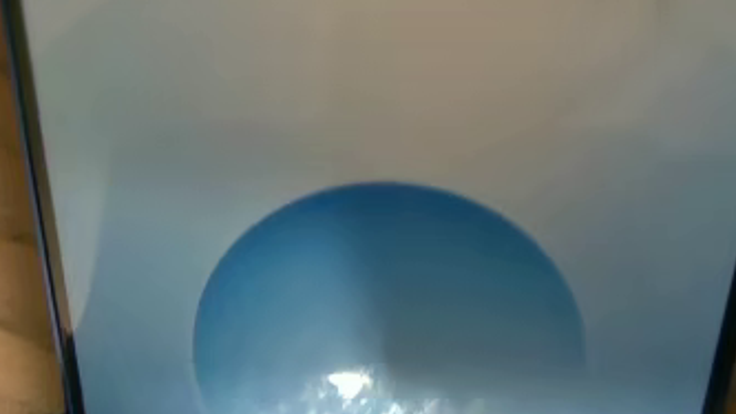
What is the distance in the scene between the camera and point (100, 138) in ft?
0.230

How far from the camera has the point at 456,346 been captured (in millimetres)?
75

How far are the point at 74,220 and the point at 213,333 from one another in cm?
1.8

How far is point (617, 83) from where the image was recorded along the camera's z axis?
2.52 inches

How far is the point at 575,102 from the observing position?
0.213 ft

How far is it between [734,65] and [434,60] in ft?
0.088

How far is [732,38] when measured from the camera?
0.204 ft

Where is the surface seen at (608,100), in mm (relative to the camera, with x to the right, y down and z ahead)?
(22, -10, 65)

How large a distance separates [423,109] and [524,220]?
1.5cm

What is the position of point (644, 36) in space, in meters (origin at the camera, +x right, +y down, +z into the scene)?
(0.024, -0.015, 0.062)

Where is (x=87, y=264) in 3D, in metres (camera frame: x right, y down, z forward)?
(-0.029, 0.006, 0.076)

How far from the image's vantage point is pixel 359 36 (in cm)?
6.4

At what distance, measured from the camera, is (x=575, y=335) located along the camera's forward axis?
2.89 inches

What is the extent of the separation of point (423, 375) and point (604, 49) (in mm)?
38

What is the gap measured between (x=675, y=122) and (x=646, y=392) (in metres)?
0.030

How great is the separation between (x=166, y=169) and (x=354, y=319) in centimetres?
2.4

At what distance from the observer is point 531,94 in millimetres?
65

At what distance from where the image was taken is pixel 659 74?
2.49 inches
